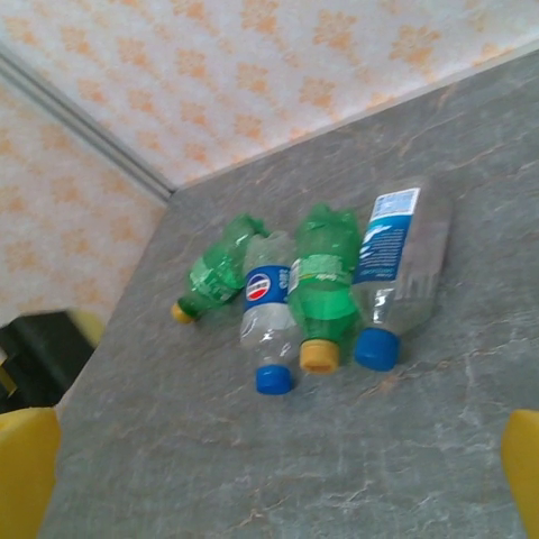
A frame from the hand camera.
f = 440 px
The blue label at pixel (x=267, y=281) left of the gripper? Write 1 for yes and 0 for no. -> 1
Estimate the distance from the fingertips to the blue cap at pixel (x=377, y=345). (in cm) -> 22.7
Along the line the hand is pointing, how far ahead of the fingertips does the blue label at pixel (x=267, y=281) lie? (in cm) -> 29.2
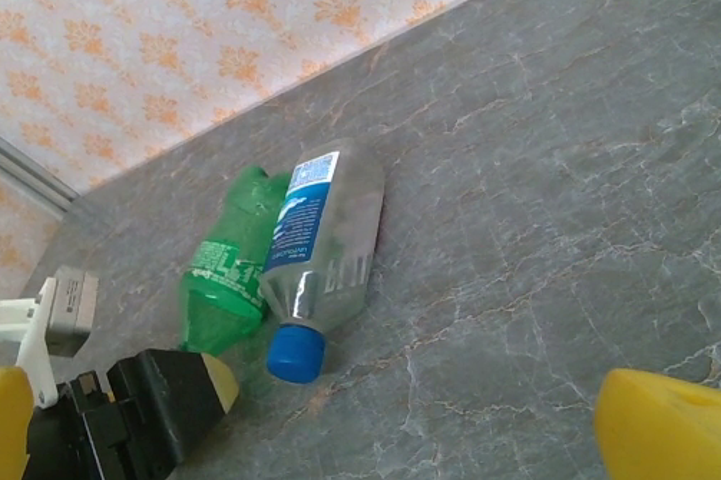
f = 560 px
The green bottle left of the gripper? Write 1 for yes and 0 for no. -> 1
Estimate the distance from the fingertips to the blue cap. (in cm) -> 21.6
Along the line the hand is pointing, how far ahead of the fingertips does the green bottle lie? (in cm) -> 21.5
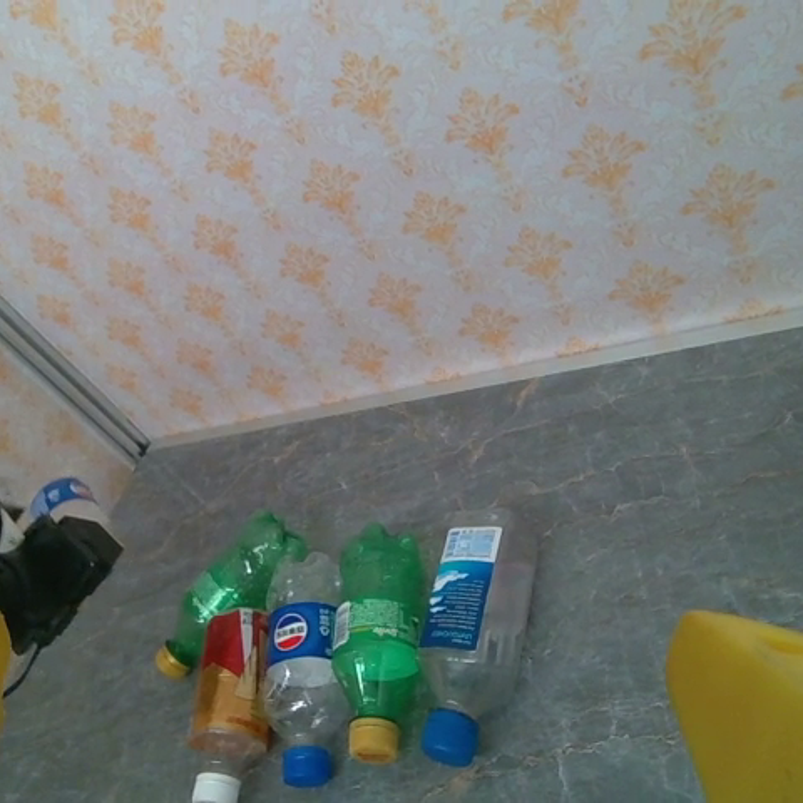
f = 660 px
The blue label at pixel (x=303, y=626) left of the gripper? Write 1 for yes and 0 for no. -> 1
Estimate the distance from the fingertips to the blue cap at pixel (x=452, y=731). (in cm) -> 32.5
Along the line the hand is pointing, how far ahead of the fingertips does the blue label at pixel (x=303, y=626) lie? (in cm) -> 27.7
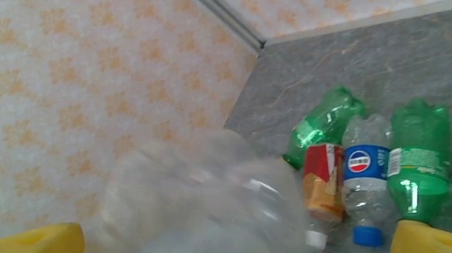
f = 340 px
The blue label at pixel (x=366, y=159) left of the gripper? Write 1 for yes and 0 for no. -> 0
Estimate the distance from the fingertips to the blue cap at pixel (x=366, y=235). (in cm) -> 33.4
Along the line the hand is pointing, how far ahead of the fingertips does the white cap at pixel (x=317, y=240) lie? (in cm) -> 23.9
